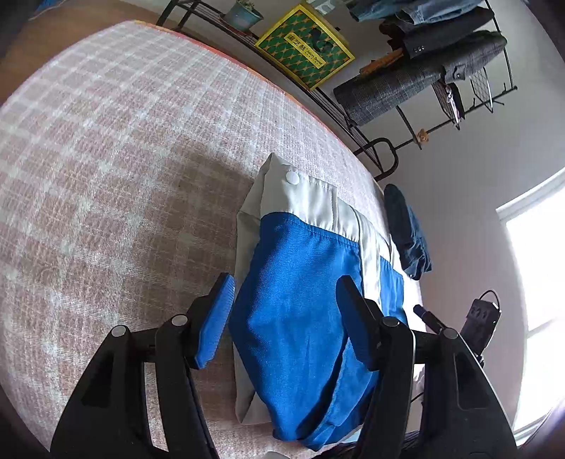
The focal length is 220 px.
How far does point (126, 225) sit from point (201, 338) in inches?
5.11

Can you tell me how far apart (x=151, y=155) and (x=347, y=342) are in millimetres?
260

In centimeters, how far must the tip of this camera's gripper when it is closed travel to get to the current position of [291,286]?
3.8

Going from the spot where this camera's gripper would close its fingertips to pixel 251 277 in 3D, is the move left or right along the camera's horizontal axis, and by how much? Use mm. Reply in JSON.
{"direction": "left", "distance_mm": 22}

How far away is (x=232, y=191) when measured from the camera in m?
0.230

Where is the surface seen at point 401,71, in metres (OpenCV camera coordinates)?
(0.492, -0.634, 0.637)

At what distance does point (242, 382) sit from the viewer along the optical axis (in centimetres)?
14.2

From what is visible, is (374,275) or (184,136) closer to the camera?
(184,136)

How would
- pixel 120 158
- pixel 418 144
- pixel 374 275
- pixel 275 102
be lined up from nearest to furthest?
1. pixel 120 158
2. pixel 374 275
3. pixel 275 102
4. pixel 418 144

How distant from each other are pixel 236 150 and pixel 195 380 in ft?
0.826

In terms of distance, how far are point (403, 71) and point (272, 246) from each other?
3.097 feet

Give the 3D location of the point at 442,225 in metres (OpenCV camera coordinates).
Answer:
(1.071, 0.014, 1.181)

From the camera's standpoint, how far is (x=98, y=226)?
12.4 cm

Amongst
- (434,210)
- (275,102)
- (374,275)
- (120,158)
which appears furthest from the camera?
(434,210)

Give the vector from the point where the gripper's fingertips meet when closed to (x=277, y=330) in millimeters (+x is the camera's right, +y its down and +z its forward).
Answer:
(-4, 41, 11)

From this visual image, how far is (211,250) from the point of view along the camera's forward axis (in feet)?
0.618

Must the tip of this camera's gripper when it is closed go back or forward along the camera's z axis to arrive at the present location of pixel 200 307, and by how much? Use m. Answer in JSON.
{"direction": "back", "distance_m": 0.050}

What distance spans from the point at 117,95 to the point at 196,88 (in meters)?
0.121

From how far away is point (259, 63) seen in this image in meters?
0.915

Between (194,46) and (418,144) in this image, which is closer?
(194,46)

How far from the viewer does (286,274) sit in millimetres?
164

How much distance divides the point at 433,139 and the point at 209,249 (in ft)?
6.308

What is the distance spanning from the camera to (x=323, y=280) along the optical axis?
0.623 feet

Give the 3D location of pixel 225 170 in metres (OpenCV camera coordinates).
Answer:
(-0.065, -0.060, 0.233)

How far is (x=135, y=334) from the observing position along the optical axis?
0.205ft

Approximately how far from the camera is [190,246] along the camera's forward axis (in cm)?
17.6
